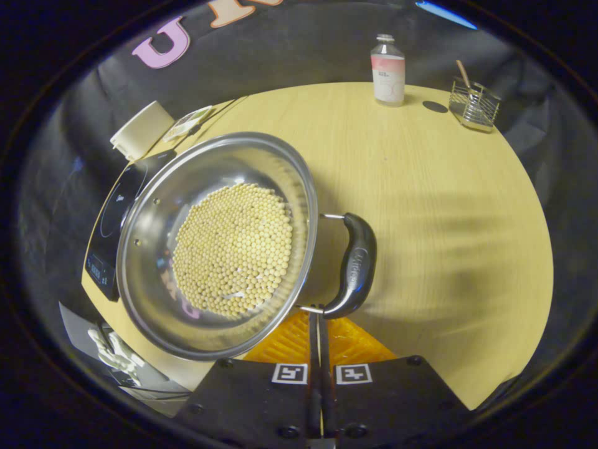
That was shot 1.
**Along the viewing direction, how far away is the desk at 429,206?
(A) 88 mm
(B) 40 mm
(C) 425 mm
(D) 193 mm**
(D)

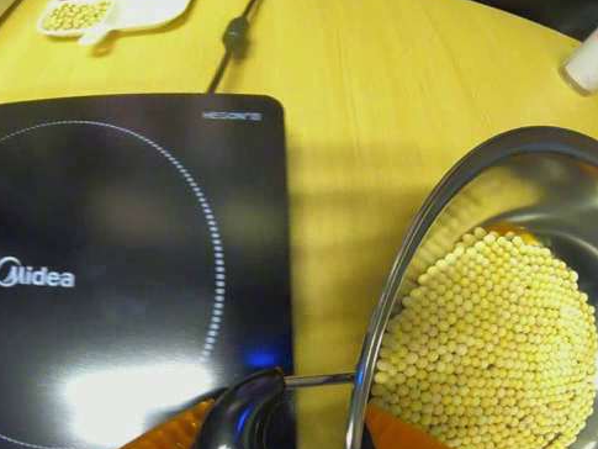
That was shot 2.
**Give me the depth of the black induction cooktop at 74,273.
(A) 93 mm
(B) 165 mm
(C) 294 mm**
(B)

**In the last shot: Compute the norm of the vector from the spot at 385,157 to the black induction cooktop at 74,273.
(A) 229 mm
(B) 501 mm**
(A)

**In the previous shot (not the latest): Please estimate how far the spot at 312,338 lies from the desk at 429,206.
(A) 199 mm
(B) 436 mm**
(A)

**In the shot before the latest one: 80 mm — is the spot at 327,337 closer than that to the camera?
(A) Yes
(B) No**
(B)

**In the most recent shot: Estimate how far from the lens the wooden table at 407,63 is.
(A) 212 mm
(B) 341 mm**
(B)

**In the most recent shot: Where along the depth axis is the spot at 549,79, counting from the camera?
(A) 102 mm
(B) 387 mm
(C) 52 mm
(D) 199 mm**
(B)

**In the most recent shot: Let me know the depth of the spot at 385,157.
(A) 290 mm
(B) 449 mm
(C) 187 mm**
(A)

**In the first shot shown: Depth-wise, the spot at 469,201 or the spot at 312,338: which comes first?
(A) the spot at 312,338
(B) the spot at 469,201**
(A)

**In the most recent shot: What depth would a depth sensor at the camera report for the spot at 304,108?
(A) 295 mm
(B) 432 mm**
(A)

